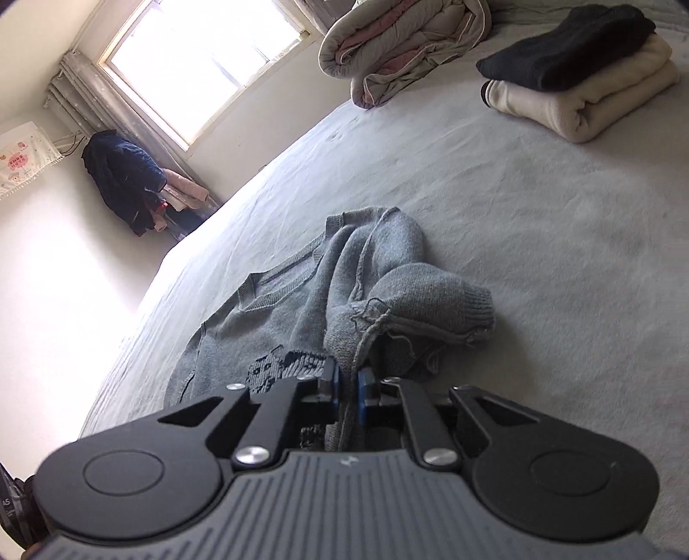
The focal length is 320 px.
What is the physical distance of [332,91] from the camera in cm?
197.7

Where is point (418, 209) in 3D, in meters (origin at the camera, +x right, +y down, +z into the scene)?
(0.069, -0.074, 0.299)

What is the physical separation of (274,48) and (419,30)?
6.031 feet

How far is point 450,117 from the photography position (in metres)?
0.392

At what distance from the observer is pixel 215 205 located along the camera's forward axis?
2422mm

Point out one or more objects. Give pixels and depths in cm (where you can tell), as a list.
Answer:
- window [201,60]
- crumpled sleeve [436,297]: 13.7 cm

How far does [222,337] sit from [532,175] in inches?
16.09

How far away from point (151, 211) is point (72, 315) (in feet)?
3.282

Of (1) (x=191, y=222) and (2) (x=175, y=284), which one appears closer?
(2) (x=175, y=284)

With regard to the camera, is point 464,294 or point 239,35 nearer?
point 464,294

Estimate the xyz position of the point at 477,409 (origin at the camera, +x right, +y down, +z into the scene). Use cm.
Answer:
(3.3, 3.1, 7.2)

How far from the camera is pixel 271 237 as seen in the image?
1.857 feet

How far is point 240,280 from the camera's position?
0.524 metres

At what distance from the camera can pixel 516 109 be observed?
0.258 m

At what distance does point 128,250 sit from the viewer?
6.710 feet

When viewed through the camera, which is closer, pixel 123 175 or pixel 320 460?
pixel 320 460

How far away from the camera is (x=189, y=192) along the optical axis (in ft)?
7.358

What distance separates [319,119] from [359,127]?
65.84 inches
